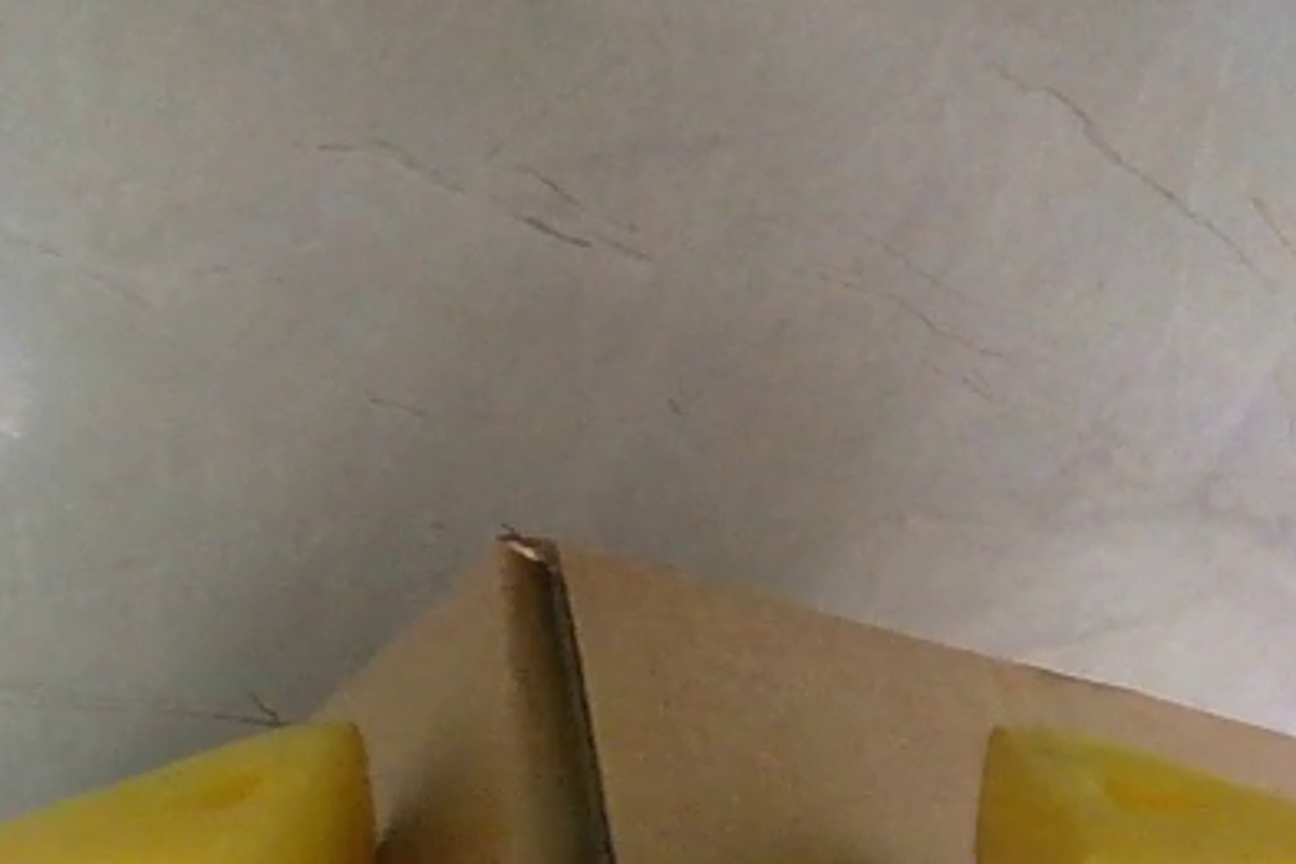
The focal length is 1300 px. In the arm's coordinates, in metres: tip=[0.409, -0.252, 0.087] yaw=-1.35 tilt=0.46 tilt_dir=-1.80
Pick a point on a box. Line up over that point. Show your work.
Box: pixel (680, 802)
Going straight down, the gripper lands at: (678, 794)
Error right in the picture ≈ -0.001 m
Error up in the picture ≈ 0.000 m
Picture right, in the arm's axes = (cos(yaw), sin(yaw)) = (cos(-1.35), sin(-1.35)) = (0.219, -0.976)
Picture up, in the arm's axes = (-sin(yaw), cos(yaw)) = (0.976, 0.219)
Move = error right × picture right + error up × picture up = -0.001 × (0.219, -0.976) + 0.000 × (0.976, 0.219) = (0.000, 0.001) m
Goal = tip + move = (0.409, -0.252) + (0.000, 0.001) = (0.409, -0.251) m
Length of the move = √(0.000² + 0.001²) = 0.001 m
Lined up already (within 0.02 m)? 0.001 < 0.02, so yes
